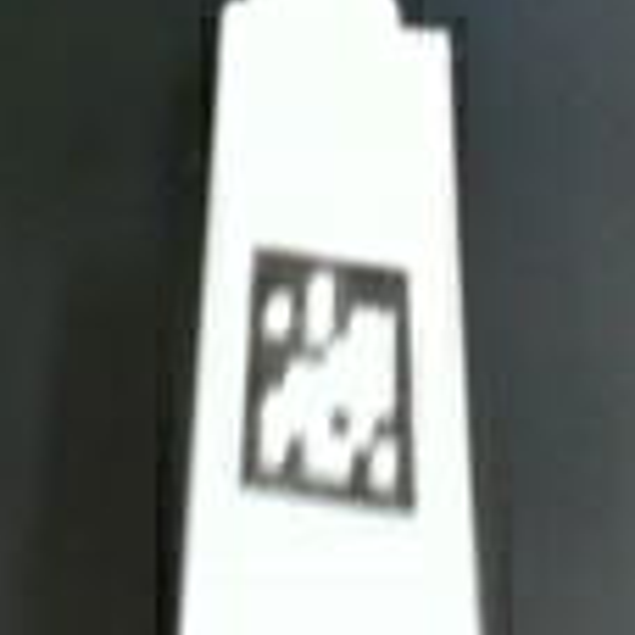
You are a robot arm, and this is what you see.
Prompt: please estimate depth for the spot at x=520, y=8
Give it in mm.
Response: 176 millimeters

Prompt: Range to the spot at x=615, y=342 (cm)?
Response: 14.9 centimeters

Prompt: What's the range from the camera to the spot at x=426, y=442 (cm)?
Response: 10.1 centimeters

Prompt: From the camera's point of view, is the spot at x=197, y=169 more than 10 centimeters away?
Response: Yes

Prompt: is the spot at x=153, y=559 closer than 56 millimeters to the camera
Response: No

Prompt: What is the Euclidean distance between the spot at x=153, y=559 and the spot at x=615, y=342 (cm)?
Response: 7.9 centimeters

